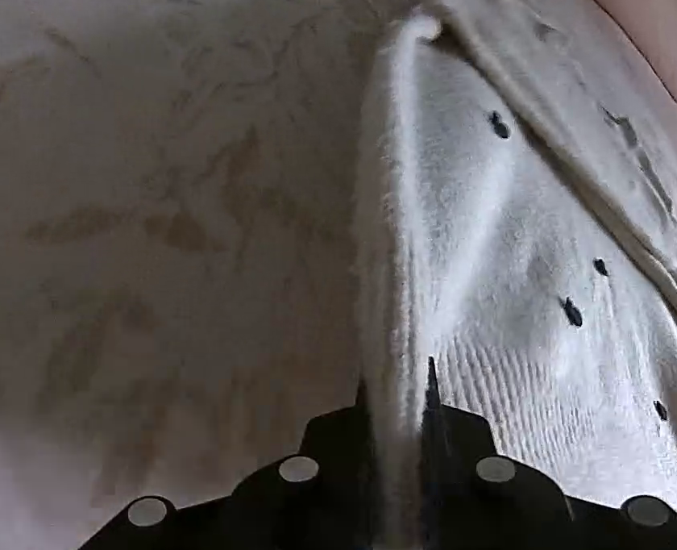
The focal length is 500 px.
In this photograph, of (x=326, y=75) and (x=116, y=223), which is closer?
(x=116, y=223)

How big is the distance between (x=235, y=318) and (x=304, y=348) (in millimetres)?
31

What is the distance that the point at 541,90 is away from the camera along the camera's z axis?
40.3cm

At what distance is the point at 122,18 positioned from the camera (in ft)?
0.624

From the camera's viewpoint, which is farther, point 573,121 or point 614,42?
point 614,42

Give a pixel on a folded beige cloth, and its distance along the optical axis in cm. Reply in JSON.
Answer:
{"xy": [601, 141], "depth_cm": 46.0}

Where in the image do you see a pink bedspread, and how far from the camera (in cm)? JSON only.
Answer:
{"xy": [36, 123], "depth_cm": 15.7}

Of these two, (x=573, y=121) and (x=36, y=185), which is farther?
(x=573, y=121)

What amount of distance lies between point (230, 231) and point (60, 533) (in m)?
0.131

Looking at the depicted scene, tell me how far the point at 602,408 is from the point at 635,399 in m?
0.062

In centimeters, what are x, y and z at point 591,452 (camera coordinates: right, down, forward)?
(15.8, 11.6, 27.2)

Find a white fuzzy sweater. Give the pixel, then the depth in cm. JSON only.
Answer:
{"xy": [521, 285], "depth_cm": 28.6}

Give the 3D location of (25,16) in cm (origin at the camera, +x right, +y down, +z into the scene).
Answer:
(-13.9, -10.6, 16.1)

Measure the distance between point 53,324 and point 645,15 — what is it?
3.864 ft

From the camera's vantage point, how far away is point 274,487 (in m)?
0.078

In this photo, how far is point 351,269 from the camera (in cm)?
22.3

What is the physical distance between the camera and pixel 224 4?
0.229 meters

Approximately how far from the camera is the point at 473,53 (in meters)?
0.352

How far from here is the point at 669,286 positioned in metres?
0.455

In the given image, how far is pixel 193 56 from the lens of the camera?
0.684 feet
